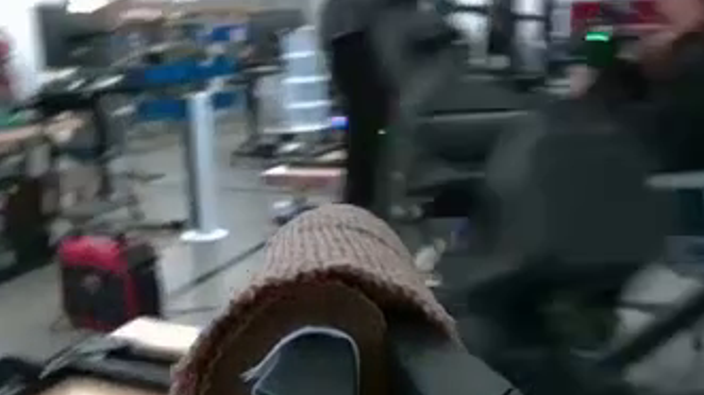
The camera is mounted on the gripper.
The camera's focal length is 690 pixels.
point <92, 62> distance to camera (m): 4.58
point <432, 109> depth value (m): 0.40
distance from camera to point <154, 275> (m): 2.91
